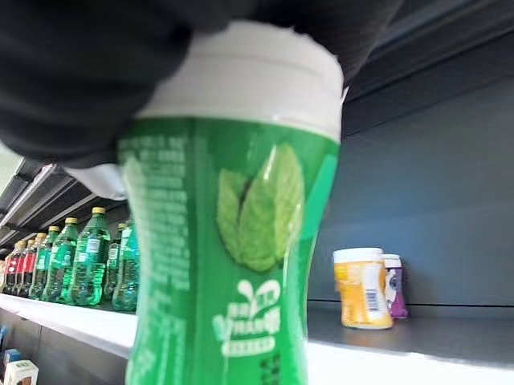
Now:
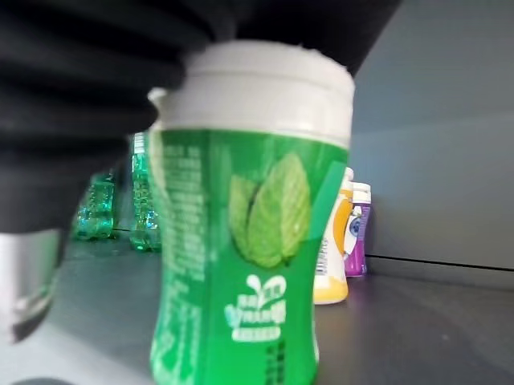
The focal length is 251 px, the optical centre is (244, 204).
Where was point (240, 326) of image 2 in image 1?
moved
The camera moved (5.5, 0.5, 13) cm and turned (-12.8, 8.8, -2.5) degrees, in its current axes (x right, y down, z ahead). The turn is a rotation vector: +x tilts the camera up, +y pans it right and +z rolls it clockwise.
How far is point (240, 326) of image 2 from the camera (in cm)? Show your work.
In image 1: it moved, so can't triangulate
Estimated depth ≈ 5.9 cm
